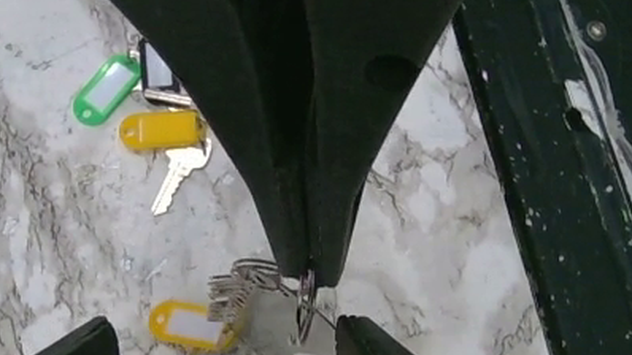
Query: For a loop over y counting down from height-1 in top-left-origin pixel coordinates, which is reached first, the green tag seen at column 118, row 75 or the yellow tag seen at column 181, row 324?
Result: the yellow tag
Query: Does a rightward nudge carry the green tag seen at column 118, row 75 away from the centre or toward the centre of the image?
Result: toward the centre
Query: Which vertical line of a 3x3 composition grid lies farther from the yellow-tagged key seen at column 158, row 130: left or right?
Result: right
